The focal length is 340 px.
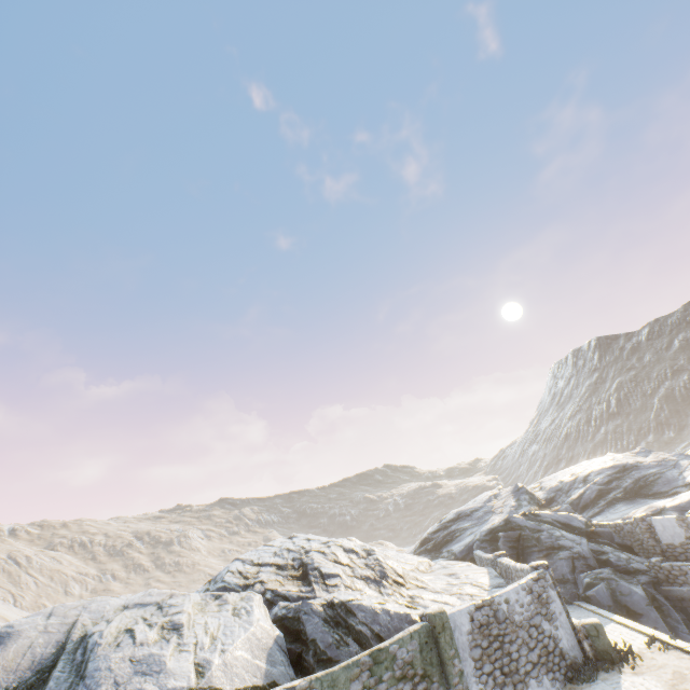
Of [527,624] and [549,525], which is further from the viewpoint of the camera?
[549,525]

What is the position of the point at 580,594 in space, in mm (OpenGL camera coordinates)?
(12749, -13508, -18672)

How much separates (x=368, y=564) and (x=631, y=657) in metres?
11.4

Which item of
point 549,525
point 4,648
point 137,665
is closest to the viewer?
point 137,665

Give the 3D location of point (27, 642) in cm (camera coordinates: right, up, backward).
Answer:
(-978, -915, -1062)

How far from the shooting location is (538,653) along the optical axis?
1162cm

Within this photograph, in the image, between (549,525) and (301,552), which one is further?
(549,525)

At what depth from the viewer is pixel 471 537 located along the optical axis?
89.4ft

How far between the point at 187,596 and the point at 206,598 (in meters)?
0.75

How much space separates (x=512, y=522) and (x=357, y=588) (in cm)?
1274

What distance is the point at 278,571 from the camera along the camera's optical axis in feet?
59.3

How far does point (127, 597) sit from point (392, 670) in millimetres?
10580

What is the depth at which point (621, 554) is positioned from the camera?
20.2 m

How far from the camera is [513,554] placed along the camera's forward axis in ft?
73.0

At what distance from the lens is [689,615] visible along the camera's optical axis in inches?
672

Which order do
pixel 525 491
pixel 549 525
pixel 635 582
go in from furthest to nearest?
1. pixel 525 491
2. pixel 549 525
3. pixel 635 582

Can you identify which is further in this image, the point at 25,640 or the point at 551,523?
the point at 551,523

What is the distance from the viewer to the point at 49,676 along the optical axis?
31.4ft

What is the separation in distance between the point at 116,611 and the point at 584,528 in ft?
83.6

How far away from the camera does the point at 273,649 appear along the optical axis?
1122 cm

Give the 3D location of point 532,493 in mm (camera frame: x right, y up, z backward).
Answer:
(16909, -13401, -31188)

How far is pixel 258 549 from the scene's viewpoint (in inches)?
846

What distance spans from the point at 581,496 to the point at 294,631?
91.6ft
